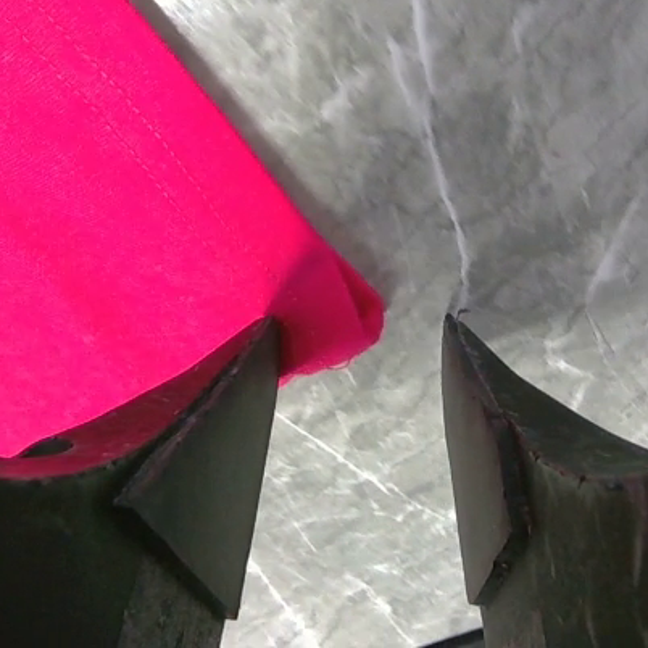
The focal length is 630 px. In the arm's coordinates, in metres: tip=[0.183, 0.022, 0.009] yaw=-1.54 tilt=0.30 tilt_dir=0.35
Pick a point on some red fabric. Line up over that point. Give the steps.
Red fabric: pixel (68, 228)
Where the gripper would land: (358, 336)
Offset right in the picture ≈ -0.062 m
Offset up in the picture ≈ 0.028 m
Picture right, in the arm's axes = (cos(yaw), sin(yaw)) = (cos(-1.54), sin(-1.54)) = (0.031, -1.000)
Picture up, in the arm's axes = (-sin(yaw), cos(yaw)) = (1.000, 0.031)
Move = offset right × picture right + offset up × picture up = -0.062 × (0.031, -1.000) + 0.028 × (1.000, 0.031) = (0.026, 0.063) m
New position = tip + move = (0.183, 0.022) + (0.026, 0.063) = (0.209, 0.085) m
Length of the move = √(0.026² + 0.063²) = 0.068 m
Already lined up (within 0.02 m)? 0.068 ≥ 0.02, so no
